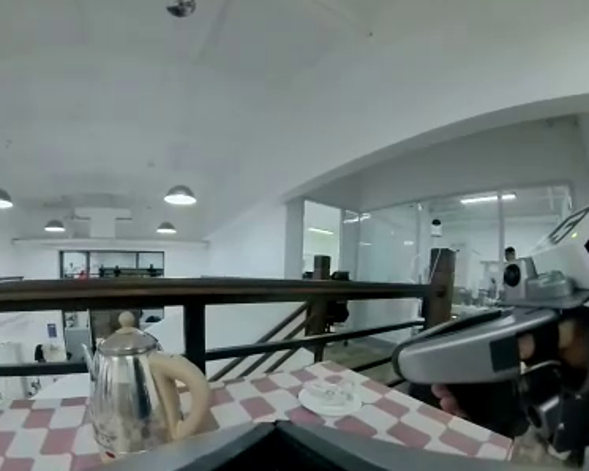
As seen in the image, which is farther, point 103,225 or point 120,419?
point 103,225

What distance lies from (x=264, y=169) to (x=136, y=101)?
2124mm

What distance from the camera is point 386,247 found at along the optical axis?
4.30 meters

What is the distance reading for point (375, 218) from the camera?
4.55m

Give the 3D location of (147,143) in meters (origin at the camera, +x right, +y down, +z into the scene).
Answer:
(-2.453, -1.721, 3.737)

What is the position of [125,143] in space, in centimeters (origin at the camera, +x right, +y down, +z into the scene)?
(-282.1, -175.7, 360.0)

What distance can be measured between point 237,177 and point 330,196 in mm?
1763

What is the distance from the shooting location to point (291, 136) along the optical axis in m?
3.21

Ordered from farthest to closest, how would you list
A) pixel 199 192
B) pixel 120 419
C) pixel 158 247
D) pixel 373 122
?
1. pixel 158 247
2. pixel 199 192
3. pixel 373 122
4. pixel 120 419

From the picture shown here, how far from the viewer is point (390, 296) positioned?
1145 millimetres

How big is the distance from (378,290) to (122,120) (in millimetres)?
4227

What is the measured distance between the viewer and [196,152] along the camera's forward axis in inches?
164.42

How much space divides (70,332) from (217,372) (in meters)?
5.81

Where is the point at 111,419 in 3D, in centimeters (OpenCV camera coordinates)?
(-25.9, 24.5, 20.9)

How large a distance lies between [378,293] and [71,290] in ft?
3.76

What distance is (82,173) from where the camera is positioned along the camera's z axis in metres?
3.92

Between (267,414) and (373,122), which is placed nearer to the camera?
(267,414)

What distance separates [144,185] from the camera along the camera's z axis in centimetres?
480.7

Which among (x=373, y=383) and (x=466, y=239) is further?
(x=466, y=239)

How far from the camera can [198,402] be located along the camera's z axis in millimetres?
257

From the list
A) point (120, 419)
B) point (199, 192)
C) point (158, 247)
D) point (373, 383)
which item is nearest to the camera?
point (120, 419)

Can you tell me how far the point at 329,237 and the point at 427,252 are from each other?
70.30 inches

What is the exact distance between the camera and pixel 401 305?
383.0 centimetres
